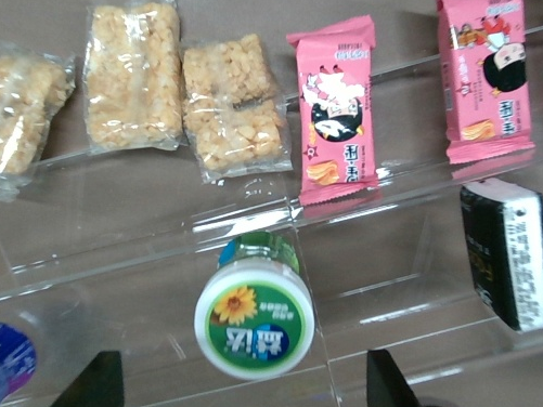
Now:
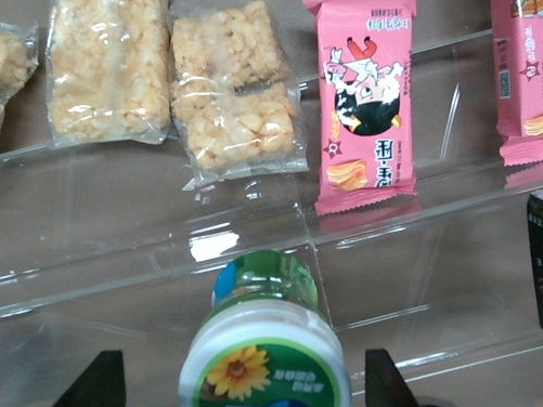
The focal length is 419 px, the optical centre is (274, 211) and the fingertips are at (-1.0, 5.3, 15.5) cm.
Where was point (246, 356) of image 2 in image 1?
[240, 294]
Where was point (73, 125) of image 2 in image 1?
[106, 136]
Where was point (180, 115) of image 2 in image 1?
[190, 126]
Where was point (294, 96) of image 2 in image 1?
[281, 110]
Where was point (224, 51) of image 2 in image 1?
[225, 75]
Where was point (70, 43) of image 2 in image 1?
[102, 71]
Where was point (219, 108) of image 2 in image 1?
[221, 121]
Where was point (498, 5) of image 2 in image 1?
[442, 37]
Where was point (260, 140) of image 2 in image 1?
[254, 146]
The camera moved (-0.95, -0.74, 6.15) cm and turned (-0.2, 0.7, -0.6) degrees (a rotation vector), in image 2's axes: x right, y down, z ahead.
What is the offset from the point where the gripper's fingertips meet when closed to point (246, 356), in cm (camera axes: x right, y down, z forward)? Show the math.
In image 1: (240, 294)
Lens distortion: small
Without the rotation = (240, 294) rotated by (0.2, -0.7, 0.6) degrees = (234, 292)
Shift in y = 292 − 356 = -64 px
Pixels from centre = 292 − 211 = 81 px
Depth = (focal length × move down − pixels from centre × move ahead) / shift = (419 × (-0.74) − 81 × 6.15) / (-64) = (-310.06 − 498.15) / (-64) = -808.21 / (-64) = 12.6 cm
Right of the camera = (x − centre x) × depth / focal length = (246 − 274) × 12.6 / 419 = -0.8 cm
Down from the camera = (y − centre y) × depth / focal length = (356 − 211) × 12.6 / 419 = 4.4 cm
From the fingertips = (right, down, depth) − fingertips = (-0.8, 4.4, 12.6) − (-1.0, 5.3, 15.5) = (0.2, -0.9, -2.9) cm
Between the fingers? maybe
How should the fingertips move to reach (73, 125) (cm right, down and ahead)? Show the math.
In image 1: (106, 136)
Lens distortion: small
Without the rotation = (106, 136) rotated by (0.2, -0.7, 0.6) degrees = (101, 132)
Shift in x = 101 − 73 = 28 px
Pixels from centre = 101 − 274 = -173 px
Depth = (focal length × move right − pixels from centre × move ahead) / shift = (419 × (-0.95) − (-173) × 6.15) / 28 = (-398.05 − (-1063.95)) / 28 = 665.9 / 28 = 23.8 cm
Right of the camera = (x − centre x) × depth / focal length = (73 − 274) × 23.8 / 419 = -11.4 cm
Down from the camera = (y − centre y) × depth / focal length = (125 − 211) × 23.8 / 419 = -4.9 cm
From the fingertips = (right, down, depth) − fingertips = (-11.4, -4.9, 23.8) − (-1.0, 5.3, 15.5) = (-10.4, -10.2, 8.3) cm
Between the fingers? no
